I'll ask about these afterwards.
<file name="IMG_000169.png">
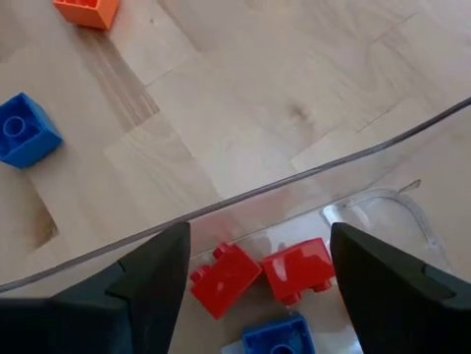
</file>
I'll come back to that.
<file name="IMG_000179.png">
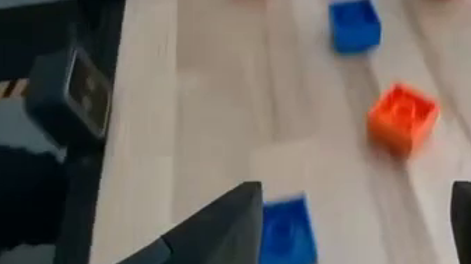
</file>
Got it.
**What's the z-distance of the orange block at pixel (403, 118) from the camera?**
About 25.5 cm

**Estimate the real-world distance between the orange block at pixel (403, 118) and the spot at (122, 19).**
About 24.9 cm

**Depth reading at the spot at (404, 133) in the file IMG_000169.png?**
About 20.4 cm

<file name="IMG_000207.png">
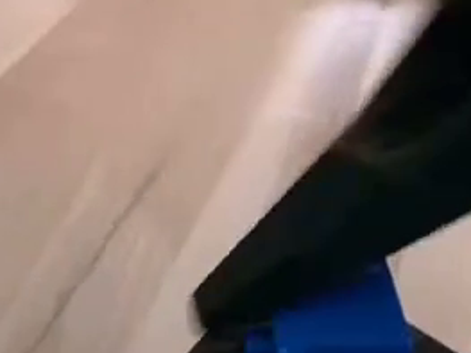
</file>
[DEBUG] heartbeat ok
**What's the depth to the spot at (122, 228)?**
About 21.7 cm

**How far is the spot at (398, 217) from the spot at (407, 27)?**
About 35.1 cm

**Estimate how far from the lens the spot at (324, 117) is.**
About 30.9 cm

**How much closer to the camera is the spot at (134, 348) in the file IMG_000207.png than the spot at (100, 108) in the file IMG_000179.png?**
11.5 cm

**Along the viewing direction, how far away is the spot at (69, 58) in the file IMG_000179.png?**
About 28.7 cm

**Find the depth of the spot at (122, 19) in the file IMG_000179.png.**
About 39.1 cm

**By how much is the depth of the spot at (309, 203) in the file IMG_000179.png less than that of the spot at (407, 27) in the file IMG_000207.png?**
14.6 cm

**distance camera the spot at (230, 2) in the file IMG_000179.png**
About 38.1 cm

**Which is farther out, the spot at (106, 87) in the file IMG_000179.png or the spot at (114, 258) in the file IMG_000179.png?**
The spot at (106, 87) in the file IMG_000179.png

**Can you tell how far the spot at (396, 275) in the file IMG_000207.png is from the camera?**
About 26.7 cm

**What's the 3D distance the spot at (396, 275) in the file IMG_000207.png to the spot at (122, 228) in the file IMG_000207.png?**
About 13.1 cm

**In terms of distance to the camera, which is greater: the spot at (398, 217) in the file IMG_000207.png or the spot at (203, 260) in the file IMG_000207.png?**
The spot at (203, 260) in the file IMG_000207.png

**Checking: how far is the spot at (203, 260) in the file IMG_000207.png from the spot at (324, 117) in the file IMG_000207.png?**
About 12.1 cm

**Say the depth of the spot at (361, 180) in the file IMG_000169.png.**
About 19.7 cm

